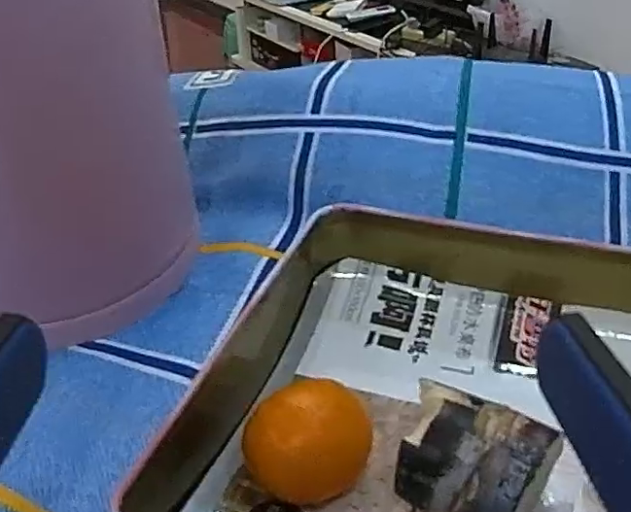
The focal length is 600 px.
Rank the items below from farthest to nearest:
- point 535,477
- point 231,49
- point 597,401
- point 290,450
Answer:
point 231,49 > point 290,450 > point 535,477 > point 597,401

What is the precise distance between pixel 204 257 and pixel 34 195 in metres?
0.100

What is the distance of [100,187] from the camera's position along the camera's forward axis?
0.712 feet

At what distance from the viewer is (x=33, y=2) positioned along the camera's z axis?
168 mm

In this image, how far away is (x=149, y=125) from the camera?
0.233 meters

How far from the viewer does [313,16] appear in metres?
1.845

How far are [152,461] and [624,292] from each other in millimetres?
179

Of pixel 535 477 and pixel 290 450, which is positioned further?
pixel 290 450

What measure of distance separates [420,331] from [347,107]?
0.132 m

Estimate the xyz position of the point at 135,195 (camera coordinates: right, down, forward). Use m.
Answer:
(-0.073, -0.023, 0.232)

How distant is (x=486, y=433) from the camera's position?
152mm

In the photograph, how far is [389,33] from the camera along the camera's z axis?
1.618 metres

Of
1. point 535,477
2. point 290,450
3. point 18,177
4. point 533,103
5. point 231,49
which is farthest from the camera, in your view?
point 231,49

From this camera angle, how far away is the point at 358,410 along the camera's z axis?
17.7cm

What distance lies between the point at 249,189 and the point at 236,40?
236.9cm

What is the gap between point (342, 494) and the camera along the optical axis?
18.1 centimetres

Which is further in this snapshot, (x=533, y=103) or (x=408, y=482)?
(x=533, y=103)

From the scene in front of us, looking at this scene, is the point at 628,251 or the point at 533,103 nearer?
the point at 628,251

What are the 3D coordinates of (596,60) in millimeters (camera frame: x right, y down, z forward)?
(765, -495, 1411)

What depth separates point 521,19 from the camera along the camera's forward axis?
145.7cm

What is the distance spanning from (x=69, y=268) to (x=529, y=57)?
1375 mm

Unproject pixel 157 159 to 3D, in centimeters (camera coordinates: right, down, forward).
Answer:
(-6.7, -3.9, 24.2)

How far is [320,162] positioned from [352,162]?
0.017 metres
